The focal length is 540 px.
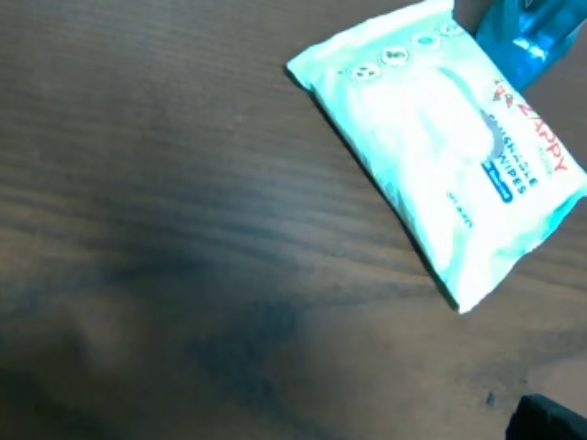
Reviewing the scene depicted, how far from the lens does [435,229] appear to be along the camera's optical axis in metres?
0.217

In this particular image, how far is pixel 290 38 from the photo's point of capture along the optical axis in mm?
258

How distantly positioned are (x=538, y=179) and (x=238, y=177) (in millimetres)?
118

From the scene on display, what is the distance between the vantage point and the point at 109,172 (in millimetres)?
202

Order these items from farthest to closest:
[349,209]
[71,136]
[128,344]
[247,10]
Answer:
[247,10] > [349,209] > [71,136] > [128,344]

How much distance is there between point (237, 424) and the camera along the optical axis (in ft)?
0.586

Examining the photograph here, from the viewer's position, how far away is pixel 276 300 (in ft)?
0.661

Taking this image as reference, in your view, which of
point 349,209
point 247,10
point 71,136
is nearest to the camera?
point 71,136

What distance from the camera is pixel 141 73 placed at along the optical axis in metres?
0.225

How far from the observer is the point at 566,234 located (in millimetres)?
258

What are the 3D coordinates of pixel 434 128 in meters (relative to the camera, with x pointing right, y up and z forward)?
(0.056, 0.037, 0.223)

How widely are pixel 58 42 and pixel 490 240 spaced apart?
0.193 metres

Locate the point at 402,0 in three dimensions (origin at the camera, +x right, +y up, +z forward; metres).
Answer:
(0.057, 0.115, 0.292)

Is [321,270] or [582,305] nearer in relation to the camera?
[321,270]

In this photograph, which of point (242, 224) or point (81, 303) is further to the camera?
point (242, 224)

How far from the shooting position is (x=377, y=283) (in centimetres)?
21.7

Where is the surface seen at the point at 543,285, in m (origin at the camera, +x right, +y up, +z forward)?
(0.107, -0.029, 0.242)

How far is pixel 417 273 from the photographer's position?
0.225 metres

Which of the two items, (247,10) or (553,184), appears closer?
(553,184)

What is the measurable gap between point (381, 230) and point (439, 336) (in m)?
0.048

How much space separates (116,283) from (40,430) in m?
0.053

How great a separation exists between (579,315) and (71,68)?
9.42 inches

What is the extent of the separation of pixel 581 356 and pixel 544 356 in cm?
1.8
